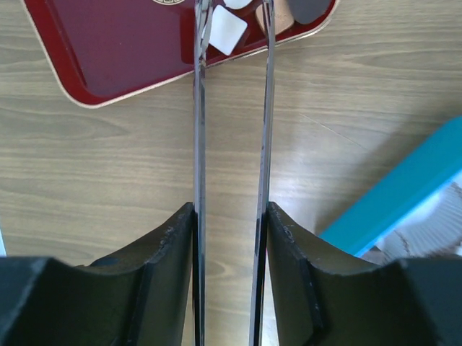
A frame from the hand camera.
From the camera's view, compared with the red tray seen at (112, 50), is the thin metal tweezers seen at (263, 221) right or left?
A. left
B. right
B.
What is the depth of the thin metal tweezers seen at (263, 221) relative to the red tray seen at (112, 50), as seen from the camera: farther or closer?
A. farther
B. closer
B.
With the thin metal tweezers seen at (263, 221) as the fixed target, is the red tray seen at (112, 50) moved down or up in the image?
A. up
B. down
B.
